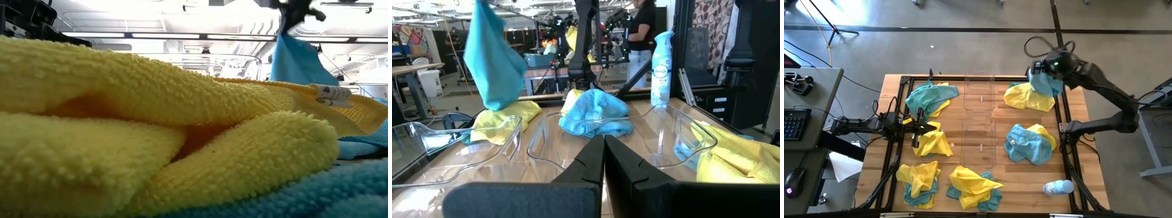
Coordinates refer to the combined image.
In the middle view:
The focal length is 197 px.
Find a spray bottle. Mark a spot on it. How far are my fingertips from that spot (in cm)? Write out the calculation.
Where the fingertips would meet: at (605, 145), depth ≈ 11.0 cm
Spray bottle: at (660, 67), depth ≈ 60.6 cm
Ahead = object depth - fingertip depth = 60.6 - 11.0 = 49.6 cm
Right of the fingertips ≈ 21.5 cm
Down from the fingertips ≈ -15.3 cm
Distance = √(ahead² + right² + down²) = √(49.6² + 21.5² + (-15.3)²) = 56.2 cm
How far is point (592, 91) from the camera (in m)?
0.593
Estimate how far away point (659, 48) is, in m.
0.597
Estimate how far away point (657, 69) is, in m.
0.612
